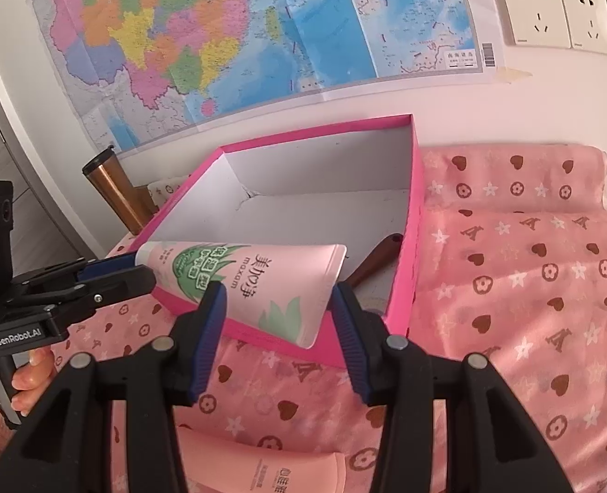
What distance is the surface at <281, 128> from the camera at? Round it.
40 centimeters
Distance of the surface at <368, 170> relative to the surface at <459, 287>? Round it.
19 centimeters
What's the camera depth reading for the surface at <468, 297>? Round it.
23 centimeters
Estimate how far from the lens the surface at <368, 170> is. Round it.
36 centimeters
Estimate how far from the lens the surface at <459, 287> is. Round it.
24 centimeters
